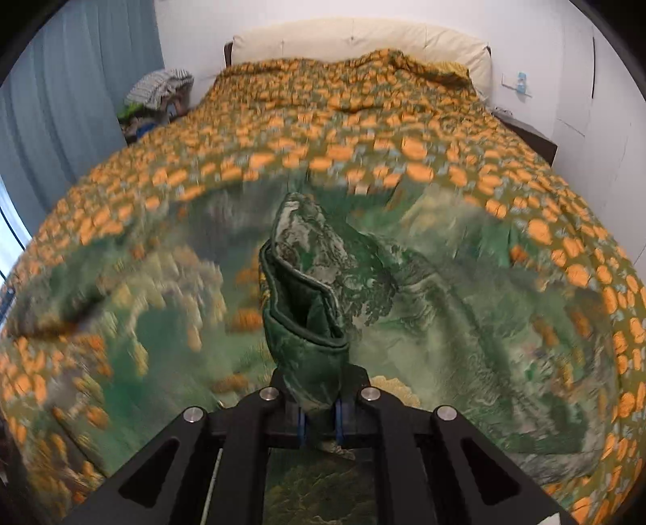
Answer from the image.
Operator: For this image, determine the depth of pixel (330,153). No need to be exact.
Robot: approximately 37cm
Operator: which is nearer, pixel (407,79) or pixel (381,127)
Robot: pixel (381,127)
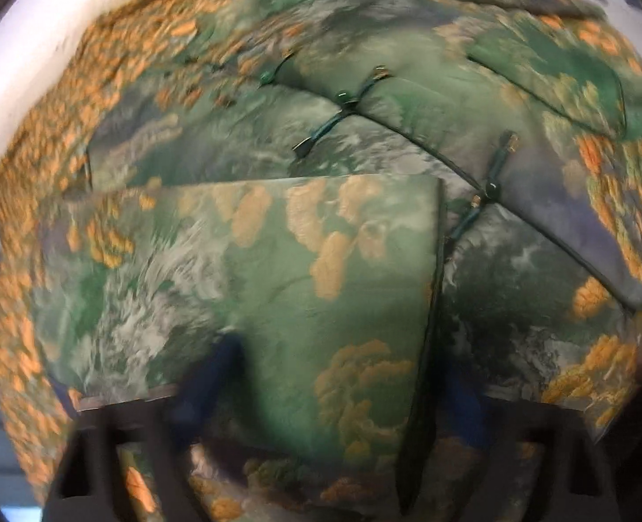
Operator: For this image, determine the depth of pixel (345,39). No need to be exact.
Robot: approximately 16cm
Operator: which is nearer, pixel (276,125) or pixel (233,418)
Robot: pixel (233,418)
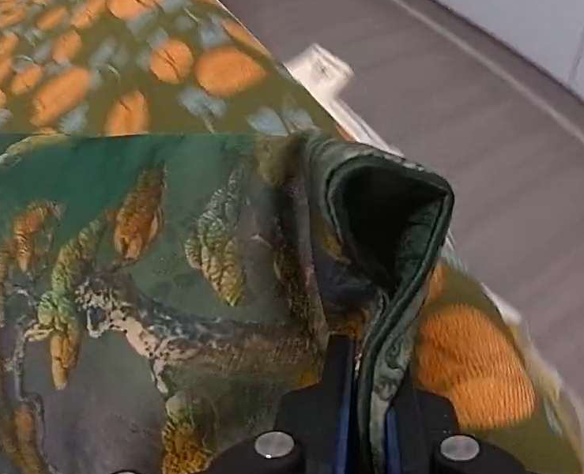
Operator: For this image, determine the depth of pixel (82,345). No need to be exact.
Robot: approximately 12cm
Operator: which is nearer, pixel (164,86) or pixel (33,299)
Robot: pixel (33,299)
